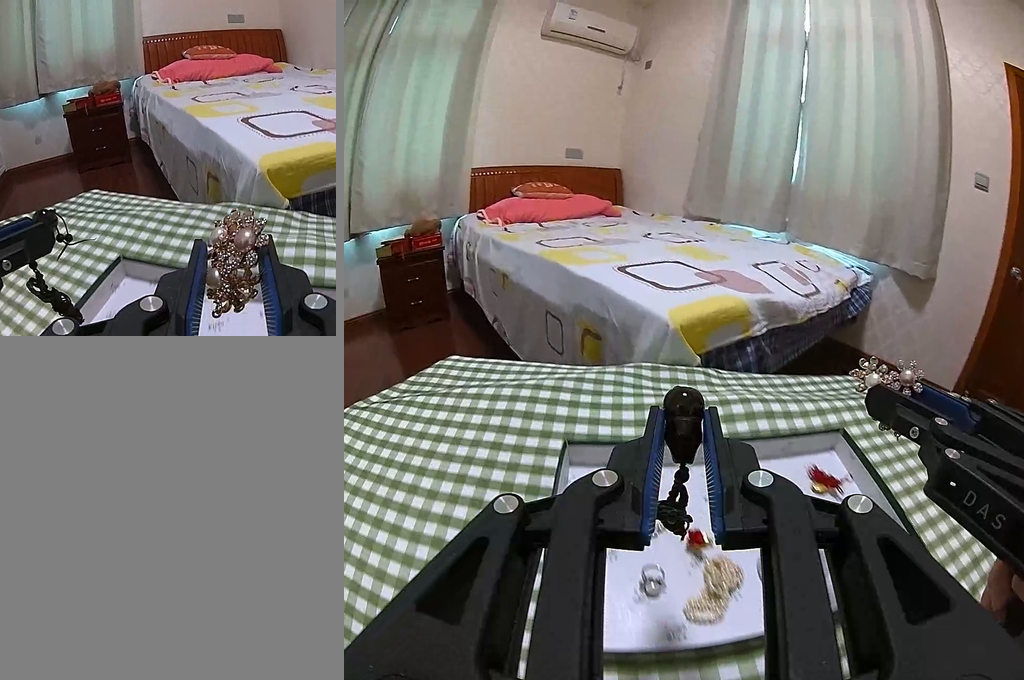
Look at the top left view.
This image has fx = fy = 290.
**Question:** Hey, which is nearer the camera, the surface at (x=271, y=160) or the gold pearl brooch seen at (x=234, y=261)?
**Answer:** gold pearl brooch seen at (x=234, y=261)

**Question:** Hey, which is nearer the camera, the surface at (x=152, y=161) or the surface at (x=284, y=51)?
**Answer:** surface at (x=152, y=161)

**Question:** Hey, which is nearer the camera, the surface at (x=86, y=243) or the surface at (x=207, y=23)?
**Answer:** surface at (x=86, y=243)

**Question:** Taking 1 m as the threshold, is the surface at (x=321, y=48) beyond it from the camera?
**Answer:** Yes.

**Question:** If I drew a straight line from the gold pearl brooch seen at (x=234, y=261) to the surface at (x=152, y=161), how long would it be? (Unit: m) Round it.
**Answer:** 2.1

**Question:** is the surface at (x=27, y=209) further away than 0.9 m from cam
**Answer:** Yes.

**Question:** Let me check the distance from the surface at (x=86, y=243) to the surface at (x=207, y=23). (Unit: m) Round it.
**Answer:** 2.5

